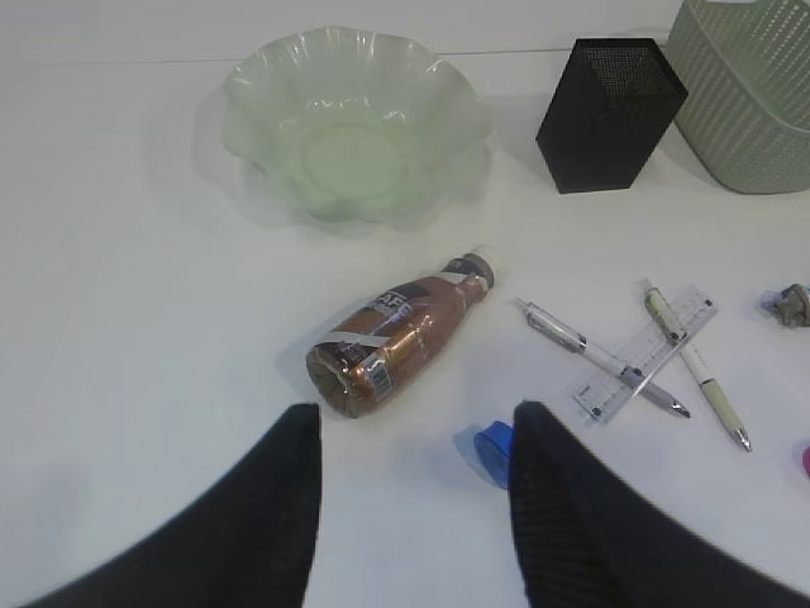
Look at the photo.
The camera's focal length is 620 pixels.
Operator: Is it false that the green basket at (741, 56) sits right of the photo's centre?
1. no
2. yes
Robot: 1
Operator: Turning the camera which way, right or left, would succeed in moving the green basket at (741, 56) toward the centre of the frame?
1. left
2. right
Robot: 2
